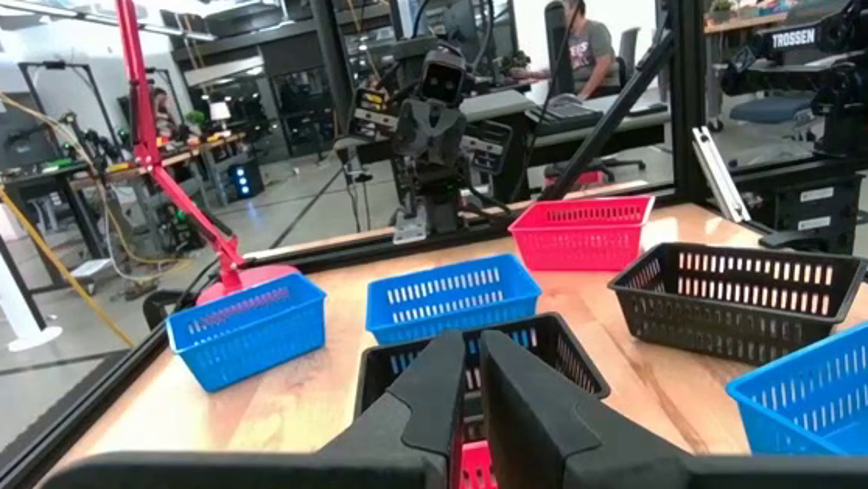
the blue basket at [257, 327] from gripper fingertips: 41.7 cm
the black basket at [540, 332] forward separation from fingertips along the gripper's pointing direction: 25.1 cm
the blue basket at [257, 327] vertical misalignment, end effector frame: 16.4 cm down
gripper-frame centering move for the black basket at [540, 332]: 7.9 cm right; 12.2 cm down
